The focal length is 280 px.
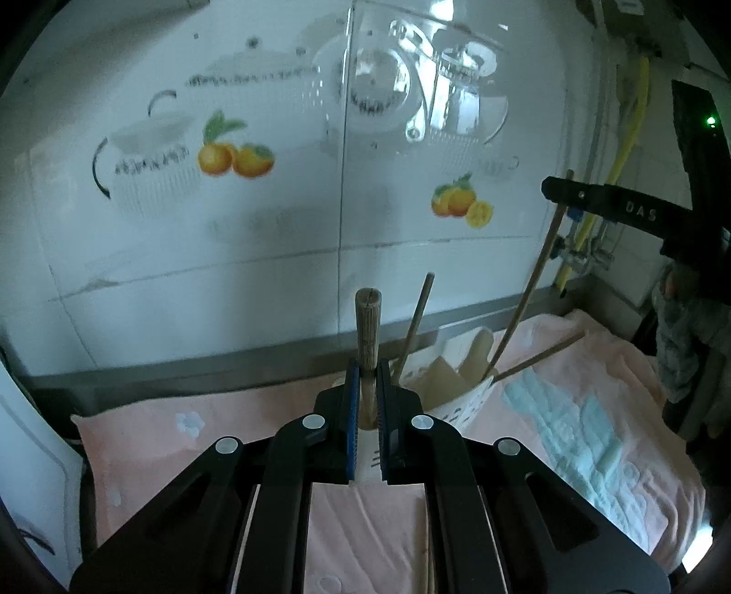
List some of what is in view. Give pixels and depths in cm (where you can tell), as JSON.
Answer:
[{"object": "pink towel", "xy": [596, 389], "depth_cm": 38.5}, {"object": "ribbed wooden utensil handle", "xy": [368, 325]}, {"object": "white utensil basket", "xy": [471, 402], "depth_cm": 26.6}]

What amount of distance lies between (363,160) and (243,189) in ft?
0.360

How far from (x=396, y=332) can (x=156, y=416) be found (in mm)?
324

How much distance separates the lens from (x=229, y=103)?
16.3 cm

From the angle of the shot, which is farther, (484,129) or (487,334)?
(487,334)

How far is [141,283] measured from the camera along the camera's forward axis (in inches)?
8.18

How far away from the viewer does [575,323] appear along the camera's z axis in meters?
0.486

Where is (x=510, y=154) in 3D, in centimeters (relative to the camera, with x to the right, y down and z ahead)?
(17.7, -17.6, 28.7)

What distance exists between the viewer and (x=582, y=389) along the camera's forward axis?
1.295 ft

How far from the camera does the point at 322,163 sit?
0.223 m

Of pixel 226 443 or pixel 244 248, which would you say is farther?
pixel 244 248

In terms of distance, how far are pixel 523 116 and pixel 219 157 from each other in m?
0.344

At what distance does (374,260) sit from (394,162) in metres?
0.105

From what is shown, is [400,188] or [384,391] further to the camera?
[400,188]

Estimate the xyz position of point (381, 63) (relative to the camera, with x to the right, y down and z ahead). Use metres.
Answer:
(0.011, -0.205, 0.186)

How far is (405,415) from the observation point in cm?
8.2

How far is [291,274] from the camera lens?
27.2 cm

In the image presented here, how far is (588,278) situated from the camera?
533mm
